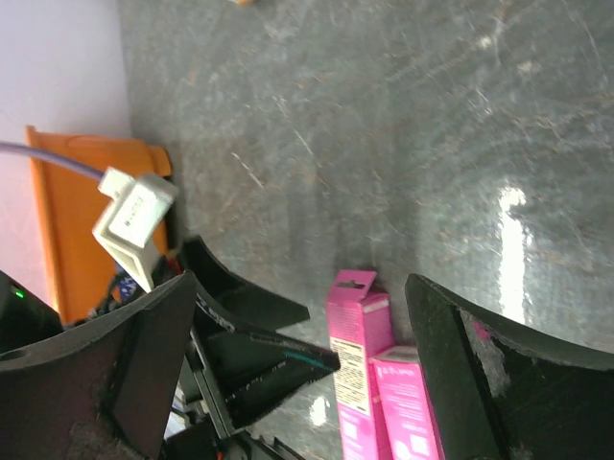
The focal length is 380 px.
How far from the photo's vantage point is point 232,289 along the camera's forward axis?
31.4cm

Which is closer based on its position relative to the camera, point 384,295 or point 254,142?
point 384,295

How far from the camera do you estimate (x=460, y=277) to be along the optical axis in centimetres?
24.2

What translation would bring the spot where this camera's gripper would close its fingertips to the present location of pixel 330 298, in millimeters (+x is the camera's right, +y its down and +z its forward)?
(22, 32, 143)

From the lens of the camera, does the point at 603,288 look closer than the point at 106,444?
No

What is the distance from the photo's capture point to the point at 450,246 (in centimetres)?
24.5

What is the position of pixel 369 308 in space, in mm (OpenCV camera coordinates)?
(47, 56, 272)

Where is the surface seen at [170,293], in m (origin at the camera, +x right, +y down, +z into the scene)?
(-0.044, 0.020, 0.121)

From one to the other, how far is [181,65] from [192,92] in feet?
0.15

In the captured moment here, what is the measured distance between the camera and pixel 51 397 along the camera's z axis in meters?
0.06

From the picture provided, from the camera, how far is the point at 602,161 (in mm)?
180

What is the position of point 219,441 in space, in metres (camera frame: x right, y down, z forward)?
(-0.121, 0.295, 0.521)

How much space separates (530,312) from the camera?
0.699 ft

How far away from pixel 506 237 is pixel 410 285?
10.5cm

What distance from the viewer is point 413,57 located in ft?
0.81

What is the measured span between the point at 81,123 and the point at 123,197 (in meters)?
0.59

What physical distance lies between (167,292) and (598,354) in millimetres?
113

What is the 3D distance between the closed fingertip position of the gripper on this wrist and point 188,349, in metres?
0.10

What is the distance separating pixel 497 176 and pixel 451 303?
13.9cm

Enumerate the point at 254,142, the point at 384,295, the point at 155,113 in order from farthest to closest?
the point at 155,113 → the point at 254,142 → the point at 384,295

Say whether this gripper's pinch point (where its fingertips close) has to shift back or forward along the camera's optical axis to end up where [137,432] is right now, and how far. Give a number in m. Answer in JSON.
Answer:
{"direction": "back", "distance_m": 0.052}

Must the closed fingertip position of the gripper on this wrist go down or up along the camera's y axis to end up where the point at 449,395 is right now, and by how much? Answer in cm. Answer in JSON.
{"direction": "down", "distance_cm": 2.7}

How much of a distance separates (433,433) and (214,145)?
1.225ft

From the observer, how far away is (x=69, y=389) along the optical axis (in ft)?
0.23

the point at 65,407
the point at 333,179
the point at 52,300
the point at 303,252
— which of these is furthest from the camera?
the point at 52,300

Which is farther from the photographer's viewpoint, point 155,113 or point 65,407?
point 155,113

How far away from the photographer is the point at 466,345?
95 mm
